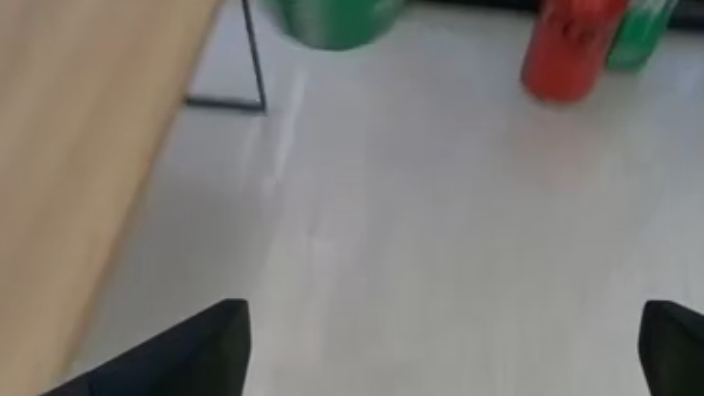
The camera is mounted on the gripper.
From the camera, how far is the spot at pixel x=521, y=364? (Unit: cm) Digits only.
40.6

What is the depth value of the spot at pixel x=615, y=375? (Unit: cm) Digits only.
39.9

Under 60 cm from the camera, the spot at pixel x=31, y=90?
yes

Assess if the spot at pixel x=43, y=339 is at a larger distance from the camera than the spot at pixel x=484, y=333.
no

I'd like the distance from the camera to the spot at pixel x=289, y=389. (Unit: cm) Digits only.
39.7

